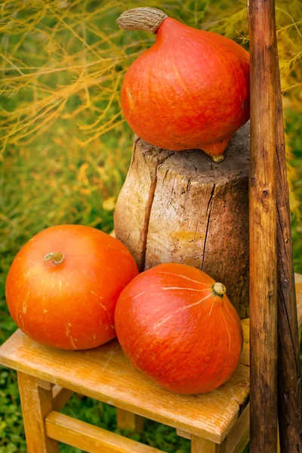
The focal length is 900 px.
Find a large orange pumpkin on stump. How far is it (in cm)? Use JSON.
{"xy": [185, 85], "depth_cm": 113.3}
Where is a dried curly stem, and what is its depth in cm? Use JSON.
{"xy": [141, 19], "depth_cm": 115.2}
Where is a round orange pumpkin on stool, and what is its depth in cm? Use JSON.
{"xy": [69, 285], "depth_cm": 118.1}
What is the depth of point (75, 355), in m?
1.245
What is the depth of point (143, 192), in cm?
128.0
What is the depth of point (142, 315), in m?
1.136
